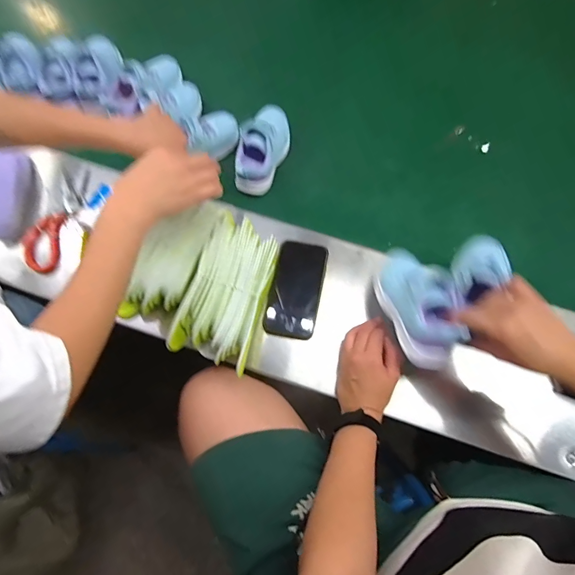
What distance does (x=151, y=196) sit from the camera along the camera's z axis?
44.0cm

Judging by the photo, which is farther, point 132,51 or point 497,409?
point 132,51

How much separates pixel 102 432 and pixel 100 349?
2.987 ft

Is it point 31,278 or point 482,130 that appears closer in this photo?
point 31,278

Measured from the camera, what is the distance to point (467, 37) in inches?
33.08

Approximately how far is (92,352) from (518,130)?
3.062 feet

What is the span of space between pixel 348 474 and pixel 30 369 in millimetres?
313

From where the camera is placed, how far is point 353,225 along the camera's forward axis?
63.4cm

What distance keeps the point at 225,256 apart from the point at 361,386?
9.85 inches

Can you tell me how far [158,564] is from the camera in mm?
1062

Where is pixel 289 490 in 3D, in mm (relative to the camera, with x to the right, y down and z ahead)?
(3, 242, 434)

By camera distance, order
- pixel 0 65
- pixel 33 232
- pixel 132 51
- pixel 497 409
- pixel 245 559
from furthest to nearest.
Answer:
pixel 132 51 → pixel 0 65 → pixel 33 232 → pixel 497 409 → pixel 245 559

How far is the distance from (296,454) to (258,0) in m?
1.25

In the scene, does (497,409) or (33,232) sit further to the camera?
(33,232)

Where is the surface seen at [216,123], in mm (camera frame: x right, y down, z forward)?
(-125, -288, 656)

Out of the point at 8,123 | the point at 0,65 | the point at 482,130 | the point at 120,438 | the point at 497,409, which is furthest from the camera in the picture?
the point at 120,438

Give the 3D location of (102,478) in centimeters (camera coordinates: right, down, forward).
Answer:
(-54.8, 56.9, 109.9)

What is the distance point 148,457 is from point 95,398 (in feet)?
0.82

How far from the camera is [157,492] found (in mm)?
1143

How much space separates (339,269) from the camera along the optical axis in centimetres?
59.7

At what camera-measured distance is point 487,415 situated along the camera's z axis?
533 mm

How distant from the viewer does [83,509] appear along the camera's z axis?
1.05 meters

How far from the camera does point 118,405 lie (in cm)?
117.0
